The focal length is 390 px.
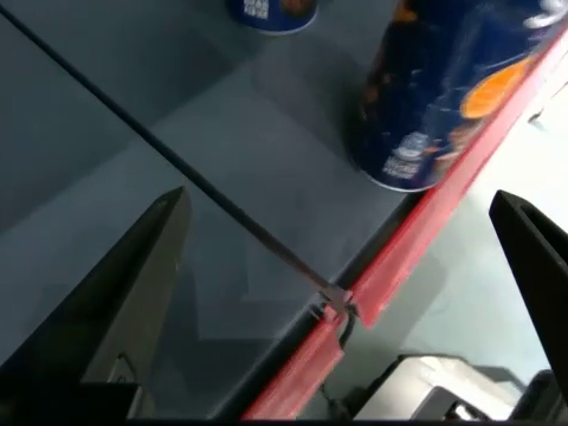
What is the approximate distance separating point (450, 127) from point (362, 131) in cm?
5.1

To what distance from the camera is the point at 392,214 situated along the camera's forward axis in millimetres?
221

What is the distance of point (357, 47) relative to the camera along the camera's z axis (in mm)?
282

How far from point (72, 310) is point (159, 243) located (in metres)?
0.025

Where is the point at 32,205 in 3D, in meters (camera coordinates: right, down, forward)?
(-0.128, -0.004, 0.210)

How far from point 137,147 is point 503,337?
1.266 m

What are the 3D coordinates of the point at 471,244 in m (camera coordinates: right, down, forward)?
(0.640, 0.108, 1.279)

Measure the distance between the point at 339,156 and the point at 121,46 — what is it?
15.9 centimetres

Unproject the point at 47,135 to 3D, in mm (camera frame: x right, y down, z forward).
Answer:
(-131, -43, 230)

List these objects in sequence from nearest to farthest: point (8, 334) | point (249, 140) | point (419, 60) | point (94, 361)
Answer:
point (94, 361), point (419, 60), point (8, 334), point (249, 140)

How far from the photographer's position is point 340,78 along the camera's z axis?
26.7 cm

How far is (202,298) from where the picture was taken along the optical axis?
19.4cm

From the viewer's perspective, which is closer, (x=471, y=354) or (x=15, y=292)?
(x=15, y=292)

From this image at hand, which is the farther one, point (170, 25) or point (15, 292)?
point (170, 25)

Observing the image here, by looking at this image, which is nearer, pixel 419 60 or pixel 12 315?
pixel 419 60

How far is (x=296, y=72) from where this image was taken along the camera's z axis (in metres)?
0.266

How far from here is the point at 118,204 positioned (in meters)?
0.214

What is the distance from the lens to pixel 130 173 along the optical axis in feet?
0.731

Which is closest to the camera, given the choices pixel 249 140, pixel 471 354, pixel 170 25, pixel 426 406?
pixel 249 140

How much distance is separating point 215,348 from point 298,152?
0.120 m

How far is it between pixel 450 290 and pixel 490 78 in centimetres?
117.5

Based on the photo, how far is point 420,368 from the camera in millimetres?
877

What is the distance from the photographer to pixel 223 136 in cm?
23.9
